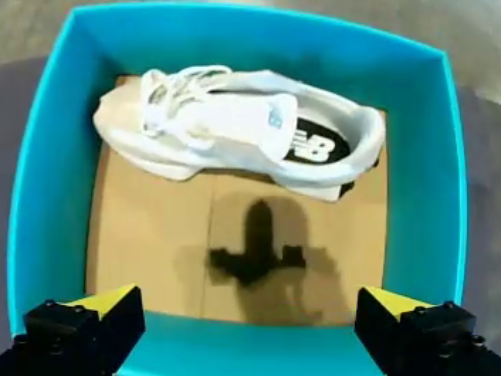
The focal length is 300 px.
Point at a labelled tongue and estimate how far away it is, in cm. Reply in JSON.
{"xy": [254, 119], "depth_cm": 25.0}
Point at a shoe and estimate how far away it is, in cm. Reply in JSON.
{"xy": [179, 124], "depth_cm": 24.4}
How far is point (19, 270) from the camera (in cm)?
17.5
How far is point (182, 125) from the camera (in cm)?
24.6
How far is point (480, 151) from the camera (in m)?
0.37
